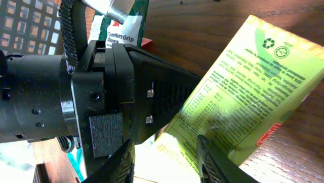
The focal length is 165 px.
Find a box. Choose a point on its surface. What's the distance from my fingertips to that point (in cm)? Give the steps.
Where the fingertips would meet: pixel (160, 151), depth ≈ 9.5 cm
Box: pixel (248, 81), depth ≈ 8.7 cm
Ahead = object depth − fingertip depth = 8.7 − 9.5 = -0.8 cm
Right of the fingertips ≈ 4.7 cm
Down from the fingertips ≈ -3.9 cm
Total distance = √(ahead² + right² + down²) = √((-0.8)² + 4.7² + (-3.9)²) = 6.2 cm
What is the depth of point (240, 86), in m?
0.09
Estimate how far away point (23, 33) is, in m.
0.37
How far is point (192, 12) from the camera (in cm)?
18.0
